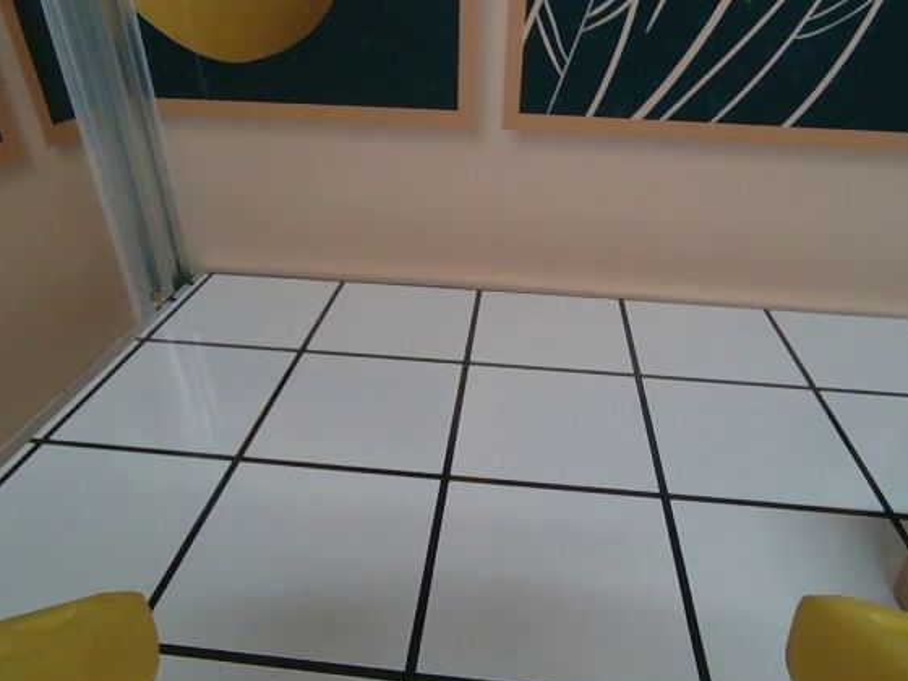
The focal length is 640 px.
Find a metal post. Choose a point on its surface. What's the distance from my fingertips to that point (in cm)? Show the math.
Where the fingertips would meet: at (471, 626), depth ~ 9.4 cm
Metal post: at (117, 146), depth ~ 44.0 cm
Ahead = object depth - fingertip depth = 44.0 - 9.4 = 34.6 cm
Right of the fingertips ~ -24.0 cm
Down from the fingertips ~ -20.4 cm
Distance = sqrt(ahead**2 + right**2 + down**2) = sqrt(34.6**2 + (-24.0)**2 + (-20.4)**2) = 46.8 cm
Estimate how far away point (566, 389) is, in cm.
35.7
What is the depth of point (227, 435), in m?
0.32
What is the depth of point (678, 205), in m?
0.45
